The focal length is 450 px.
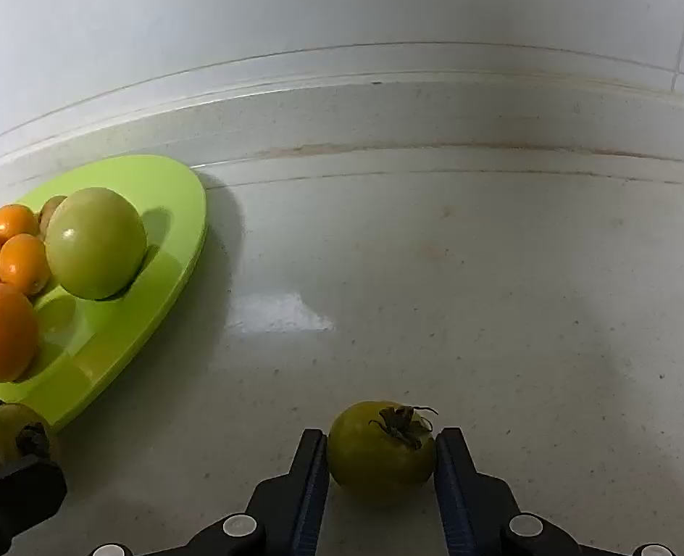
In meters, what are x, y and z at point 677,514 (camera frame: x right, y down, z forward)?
(0.102, 0.071, 0.094)

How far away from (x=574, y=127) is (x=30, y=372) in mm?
318

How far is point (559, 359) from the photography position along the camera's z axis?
142 mm

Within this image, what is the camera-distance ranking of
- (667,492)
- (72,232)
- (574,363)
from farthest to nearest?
(72,232)
(574,363)
(667,492)

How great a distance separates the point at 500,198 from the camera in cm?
21.4

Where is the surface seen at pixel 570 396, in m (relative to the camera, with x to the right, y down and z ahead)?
(0.076, 0.039, 0.131)

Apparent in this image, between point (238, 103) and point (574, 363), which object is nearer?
point (574, 363)

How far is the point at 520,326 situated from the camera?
0.510ft

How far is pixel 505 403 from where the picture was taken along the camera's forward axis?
0.134 metres

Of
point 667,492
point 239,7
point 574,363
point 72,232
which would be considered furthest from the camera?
point 239,7

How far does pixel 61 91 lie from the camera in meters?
0.247

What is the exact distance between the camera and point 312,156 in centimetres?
26.3

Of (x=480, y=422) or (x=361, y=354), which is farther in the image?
(x=361, y=354)

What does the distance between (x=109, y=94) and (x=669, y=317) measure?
33.9 centimetres

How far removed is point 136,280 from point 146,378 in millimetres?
45

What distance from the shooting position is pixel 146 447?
136 millimetres

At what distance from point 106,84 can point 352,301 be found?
225 millimetres

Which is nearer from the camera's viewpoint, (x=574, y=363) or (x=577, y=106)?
(x=574, y=363)

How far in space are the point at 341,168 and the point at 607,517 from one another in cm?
21.3

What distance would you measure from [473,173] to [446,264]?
0.077 meters

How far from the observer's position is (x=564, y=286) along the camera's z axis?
0.167m

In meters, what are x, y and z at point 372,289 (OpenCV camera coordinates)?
(0.012, 0.005, 0.177)

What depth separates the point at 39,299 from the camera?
0.196 m
